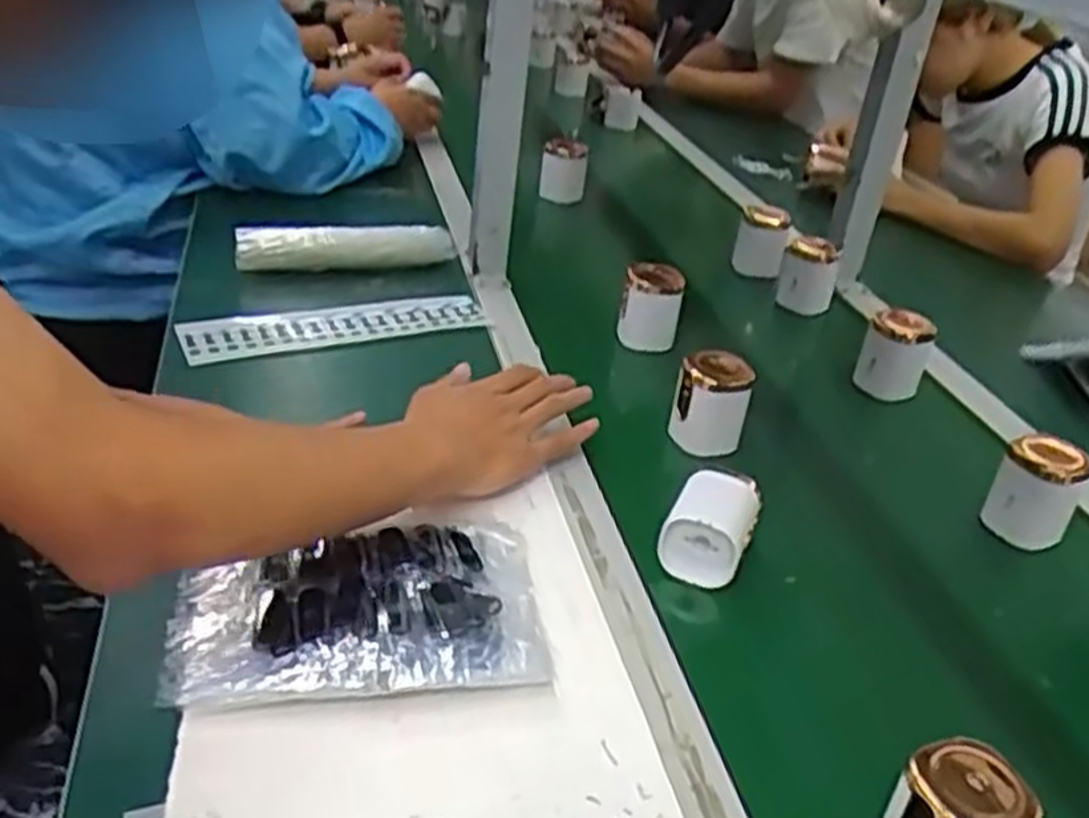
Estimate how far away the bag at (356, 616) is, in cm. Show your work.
Opposite edges: (165, 629), (534, 599)
Actual span ≈ 22.2 cm
Span in pixels = √((534 - 165)² + (629 - 599)²) = 370 px
Focal length ≈ 980 px
Depth = focal length · actual span / span in pixels = 980 · 22.2 / 370 = 58.8 cm
